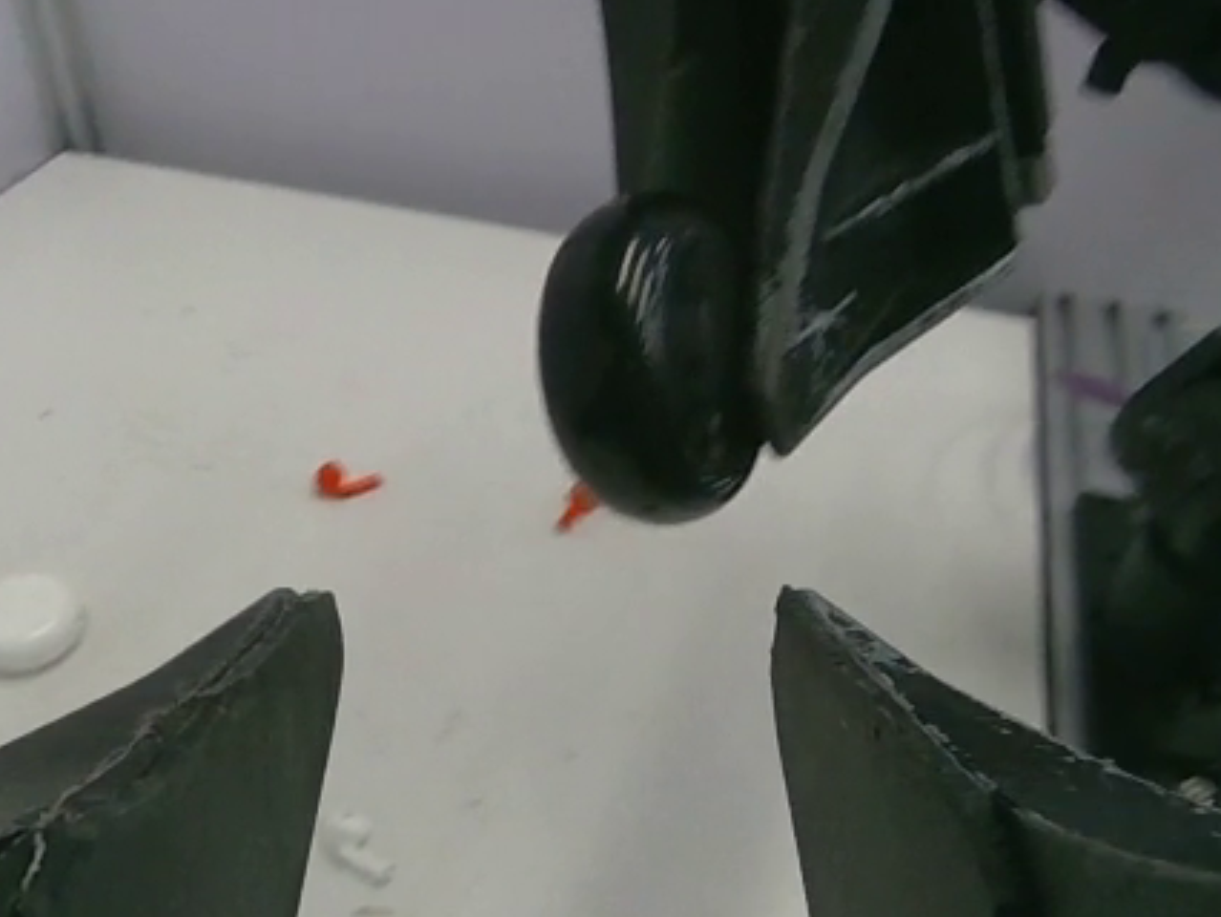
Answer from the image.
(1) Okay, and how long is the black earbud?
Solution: It's about 4.6 cm long.
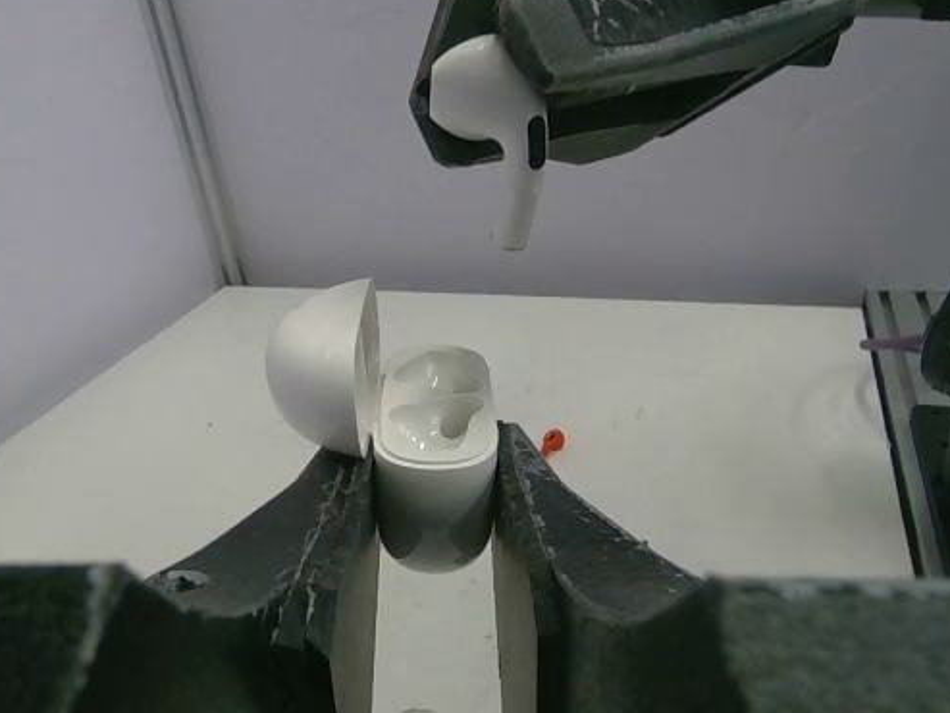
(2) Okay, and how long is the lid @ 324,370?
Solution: It's about 2.6 cm long.
